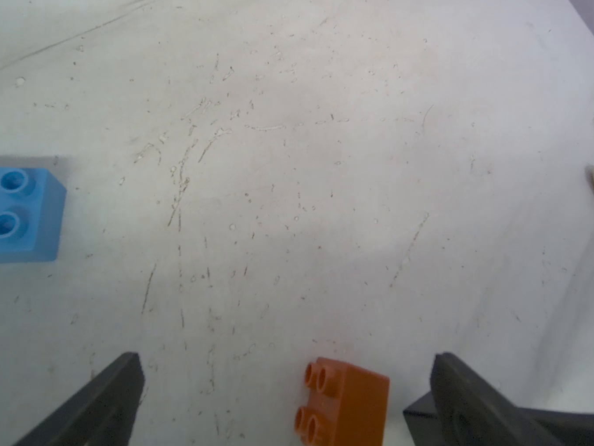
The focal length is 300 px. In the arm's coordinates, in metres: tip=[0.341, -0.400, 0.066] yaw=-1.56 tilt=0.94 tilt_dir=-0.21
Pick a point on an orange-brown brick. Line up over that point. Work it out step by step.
Orange-brown brick: at (340, 423)
Spot straight below the gripper: (263, 365)
Error right in the image ≈ 0.022 m
Error up in the image ≈ -0.017 m
Image right, in the arm's axes = (cos(yaw), sin(yaw)) = (cos(-1.56), sin(-1.56)) = (0.011, -1.000)
Image up, in the arm's axes = (-sin(yaw), cos(yaw)) = (1.000, 0.011)
Move = error right * image right + error up * image up = 0.022 * (0.011, -1.000) + (-0.017) * (1.000, 0.011) = (-0.017, -0.022) m
Target = tip + move = (0.341, -0.400) + (-0.017, -0.022) = (0.324, -0.422) m
Distance to move = sqrt((-0.017)^2 + (-0.022)^2) = 0.028 m
Lined up already (within 0.02 m)? 0.028 >= 0.02, so no
